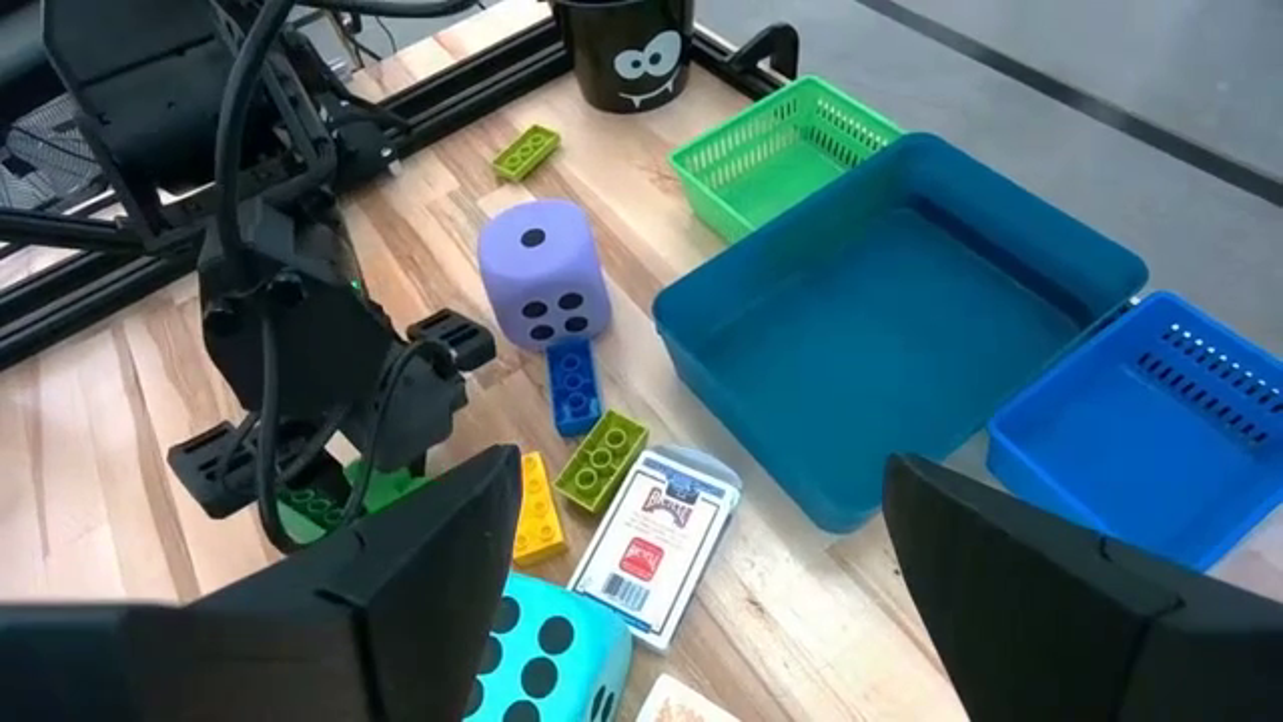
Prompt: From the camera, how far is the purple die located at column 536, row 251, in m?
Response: About 0.434 metres from the camera.

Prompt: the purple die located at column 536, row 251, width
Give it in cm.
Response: About 7.6 centimetres, judging by the image.

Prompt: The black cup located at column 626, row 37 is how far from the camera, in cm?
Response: Approximately 56.0 centimetres.

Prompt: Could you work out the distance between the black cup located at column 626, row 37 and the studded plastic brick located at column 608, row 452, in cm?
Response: It comes to 36.8 centimetres.

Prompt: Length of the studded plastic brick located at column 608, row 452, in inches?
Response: 2.5 inches or so.

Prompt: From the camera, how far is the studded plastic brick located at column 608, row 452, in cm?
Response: That's 41.5 centimetres.

